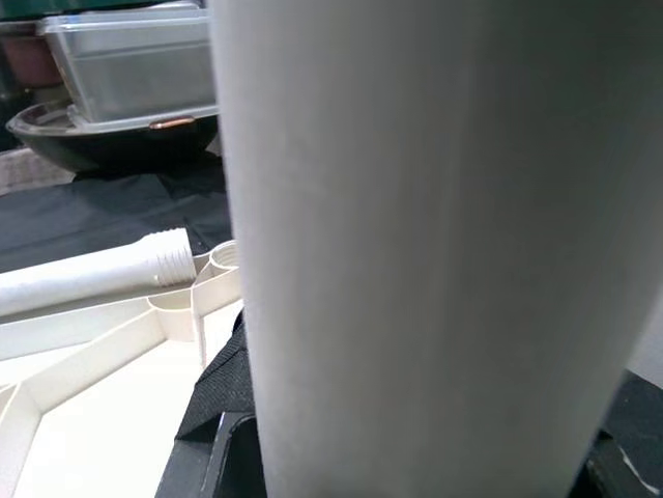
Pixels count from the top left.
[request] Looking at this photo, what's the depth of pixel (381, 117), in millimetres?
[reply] 41 mm.
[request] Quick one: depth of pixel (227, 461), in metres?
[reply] 0.060 m.
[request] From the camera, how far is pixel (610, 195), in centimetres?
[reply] 4.2 cm.
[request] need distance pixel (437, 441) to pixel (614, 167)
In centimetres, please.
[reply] 4.0 cm.
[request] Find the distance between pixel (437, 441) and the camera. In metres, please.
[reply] 0.057 m.
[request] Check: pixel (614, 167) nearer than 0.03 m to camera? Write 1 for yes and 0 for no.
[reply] 0
